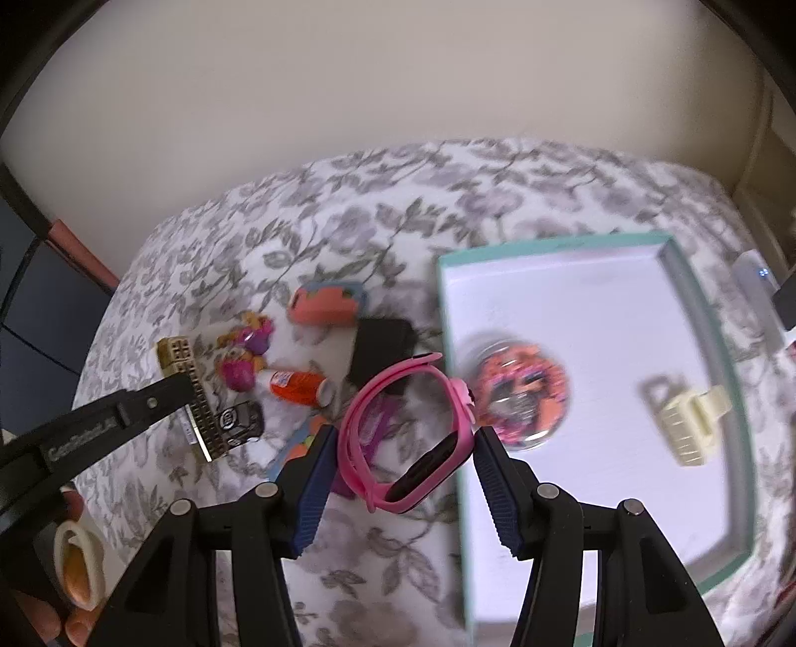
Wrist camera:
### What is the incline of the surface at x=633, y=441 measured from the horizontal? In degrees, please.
~0 deg

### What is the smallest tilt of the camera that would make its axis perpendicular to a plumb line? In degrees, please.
~57 deg

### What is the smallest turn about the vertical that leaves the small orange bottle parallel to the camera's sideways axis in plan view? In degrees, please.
~14 deg

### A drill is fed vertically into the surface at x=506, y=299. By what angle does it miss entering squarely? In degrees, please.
~0 deg

